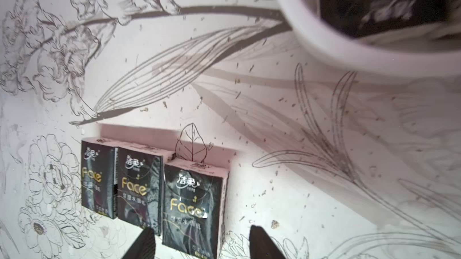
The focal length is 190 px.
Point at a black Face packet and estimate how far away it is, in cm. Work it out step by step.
Pixel: (194, 195)
Endpoints: (163, 208), (223, 213)
Apparent size = sqrt((223 - 163)^2 + (213 - 208)^2) = 60 px
Real size: about 4.6 cm
Distance from the camera = focal length * real size / apparent size = 190 * 4.6 / 60 = 14.6 cm
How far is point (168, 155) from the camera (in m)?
0.155
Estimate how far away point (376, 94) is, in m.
0.112
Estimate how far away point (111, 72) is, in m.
0.190
